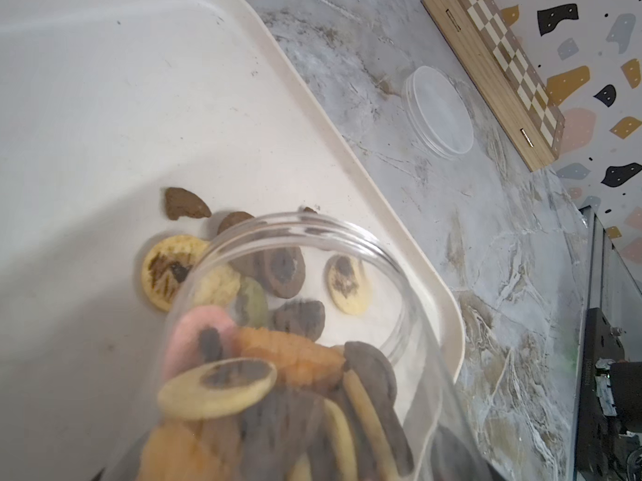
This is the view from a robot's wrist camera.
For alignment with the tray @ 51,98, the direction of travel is left.
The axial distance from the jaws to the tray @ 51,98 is 3 inches.
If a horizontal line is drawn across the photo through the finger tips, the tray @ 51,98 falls above it.
